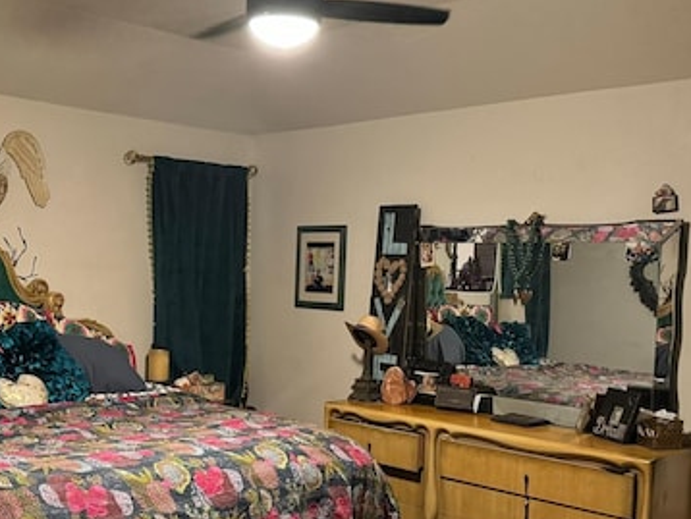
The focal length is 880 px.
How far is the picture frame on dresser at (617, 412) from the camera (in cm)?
378.1
